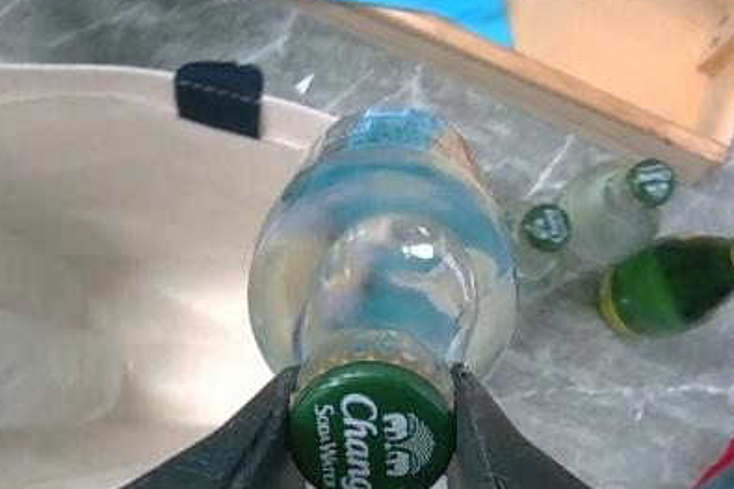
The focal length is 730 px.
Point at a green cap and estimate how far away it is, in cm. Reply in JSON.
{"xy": [651, 179], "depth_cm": 41.2}
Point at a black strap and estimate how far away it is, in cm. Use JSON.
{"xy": [216, 93], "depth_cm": 30.9}
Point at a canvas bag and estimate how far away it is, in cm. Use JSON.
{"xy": [80, 158], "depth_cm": 38.4}
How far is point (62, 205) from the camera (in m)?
0.447
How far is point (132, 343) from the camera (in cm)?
53.4
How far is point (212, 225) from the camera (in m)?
0.487
